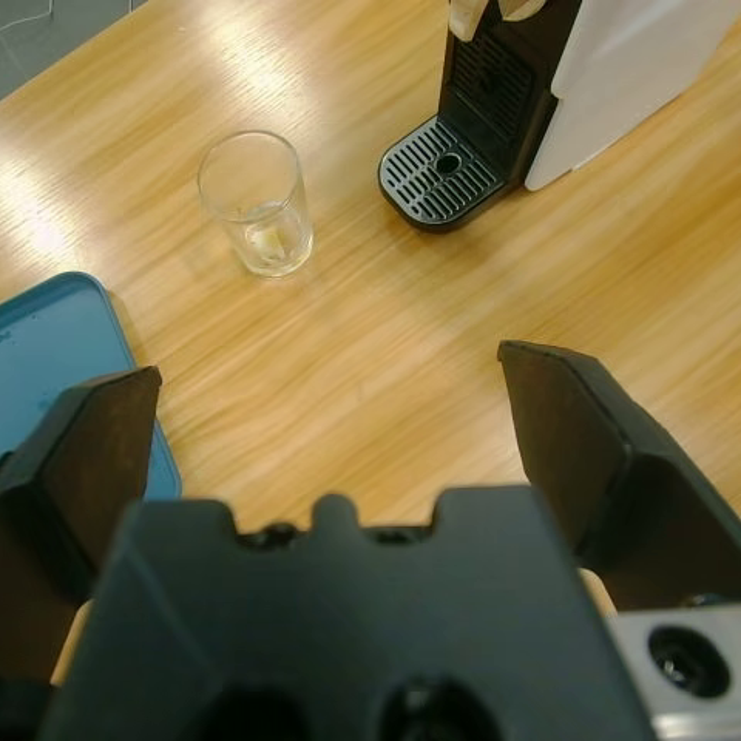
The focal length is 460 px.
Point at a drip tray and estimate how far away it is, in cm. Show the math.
Position in the image: (436, 178)
Edge pixels: (401, 213), (469, 145)
Span in pixels = sqrt((469 - 401)**2 + (213 - 145)**2) = 96 px
Real span ~ 7.8 cm
Depth = focal length * real span / span in pixels = 460 * 7.8 / 96 = 37.4 cm
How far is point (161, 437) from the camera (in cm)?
35.9
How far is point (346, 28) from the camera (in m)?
0.429
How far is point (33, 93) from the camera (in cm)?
45.3
